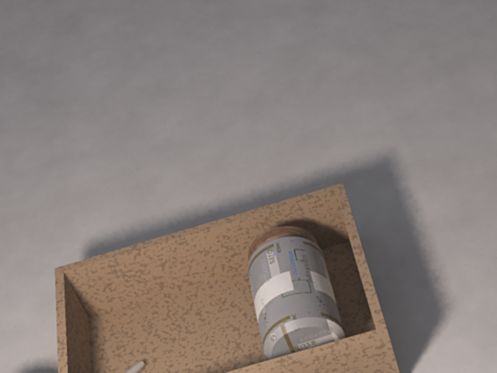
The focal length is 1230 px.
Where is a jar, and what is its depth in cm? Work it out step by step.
Location: (292, 292)
Opposite edges: (253, 298), (329, 278)
Apparent size = √((329 − 253)² + (298 − 278)²) = 79 px
Physical size ≈ 7.4 cm
Distance from the camera = focal length × physical size / apparent size = 1230 × 7.4 / 79 = 115.2 cm
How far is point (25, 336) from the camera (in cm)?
128.0
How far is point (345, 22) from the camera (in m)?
1.522
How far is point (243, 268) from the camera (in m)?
1.257
